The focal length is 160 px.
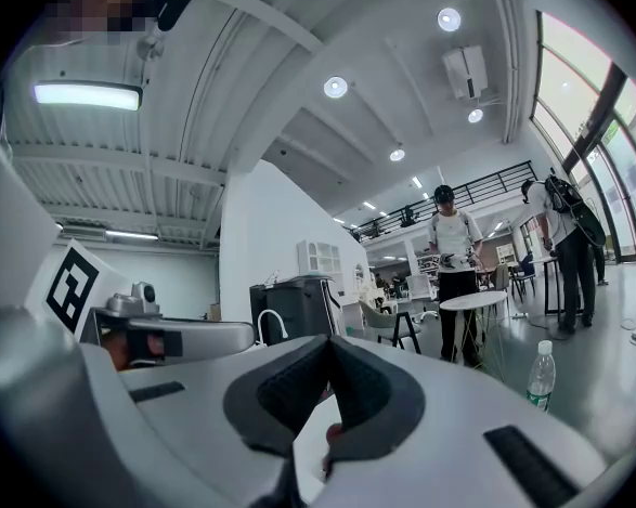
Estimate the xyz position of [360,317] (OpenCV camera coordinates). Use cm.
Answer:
(80.9, 124.5, 297.8)

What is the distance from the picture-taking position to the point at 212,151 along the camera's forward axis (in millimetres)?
1512

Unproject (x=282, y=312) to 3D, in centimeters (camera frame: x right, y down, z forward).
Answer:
(-30.7, 49.6, 133.7)

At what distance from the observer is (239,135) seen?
1417 millimetres

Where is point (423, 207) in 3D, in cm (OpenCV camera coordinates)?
(346.2, -156.2, 468.4)

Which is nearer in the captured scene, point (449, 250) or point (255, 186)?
point (449, 250)

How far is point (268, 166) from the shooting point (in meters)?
2.98

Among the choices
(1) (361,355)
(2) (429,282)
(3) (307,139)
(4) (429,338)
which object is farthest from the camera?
(3) (307,139)

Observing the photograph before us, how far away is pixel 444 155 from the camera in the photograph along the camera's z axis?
3.79 metres

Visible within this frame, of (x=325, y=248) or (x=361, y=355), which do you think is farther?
(x=325, y=248)

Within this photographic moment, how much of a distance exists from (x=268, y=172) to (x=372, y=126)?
3.38m

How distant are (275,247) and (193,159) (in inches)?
66.41

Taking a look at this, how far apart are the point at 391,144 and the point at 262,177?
4.29 m

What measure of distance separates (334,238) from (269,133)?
8.731 feet

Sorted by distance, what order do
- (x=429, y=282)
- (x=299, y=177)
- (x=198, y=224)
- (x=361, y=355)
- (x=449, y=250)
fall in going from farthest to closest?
(x=299, y=177) → (x=198, y=224) → (x=429, y=282) → (x=449, y=250) → (x=361, y=355)

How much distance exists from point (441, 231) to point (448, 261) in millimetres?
290

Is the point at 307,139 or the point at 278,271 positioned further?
the point at 307,139

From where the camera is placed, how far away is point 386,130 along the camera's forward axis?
392.1 cm

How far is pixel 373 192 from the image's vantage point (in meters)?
5.52

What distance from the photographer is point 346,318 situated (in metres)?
3.08

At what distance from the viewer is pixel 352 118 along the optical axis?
3647 mm

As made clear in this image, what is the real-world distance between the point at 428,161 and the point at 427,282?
163.18 inches

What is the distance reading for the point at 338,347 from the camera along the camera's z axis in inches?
3.66
